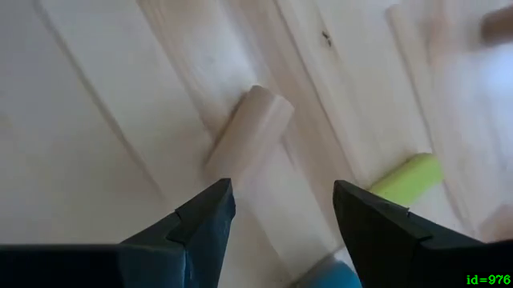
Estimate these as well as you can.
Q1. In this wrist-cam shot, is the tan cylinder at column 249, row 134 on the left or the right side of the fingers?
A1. Left.

